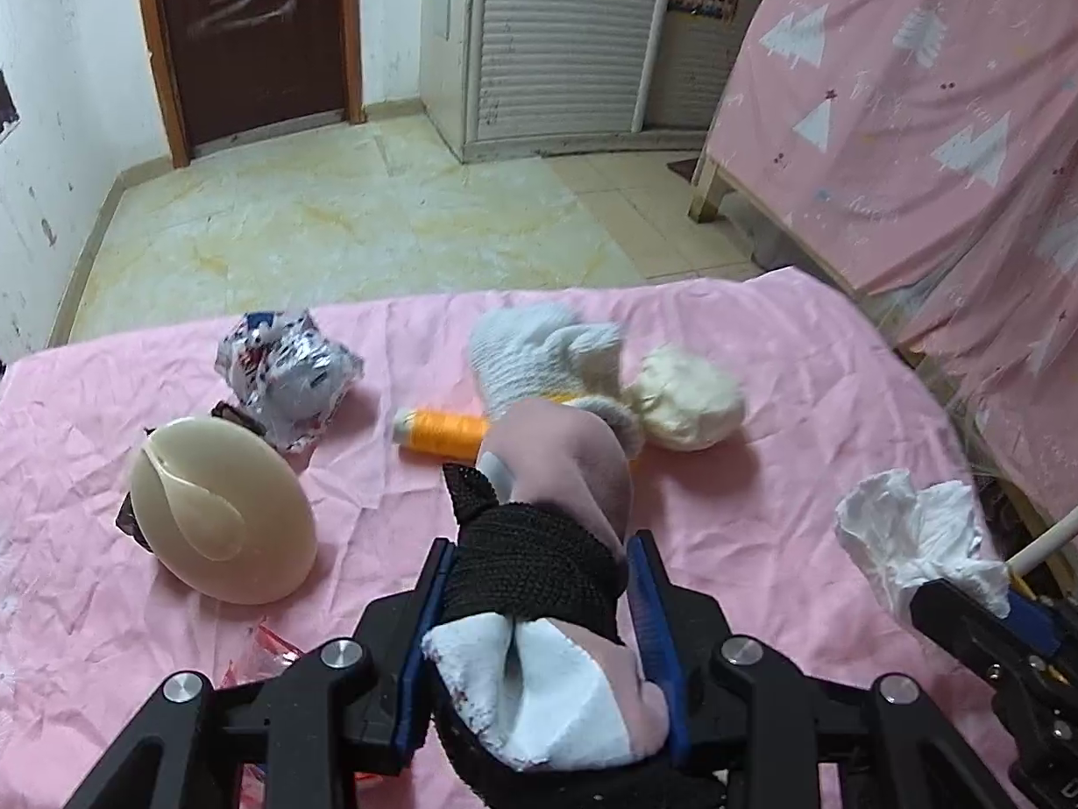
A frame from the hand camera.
> If you trim the photo inward from its left edge, which gets cut off first, the cream wad or the crumpled silver foil wrapper?
The crumpled silver foil wrapper.
> Suppose a pointer is wrongly resting on the crumpled silver foil wrapper instead of the white knit glove. To fix it, should it slide right or left in the picture?
Right.
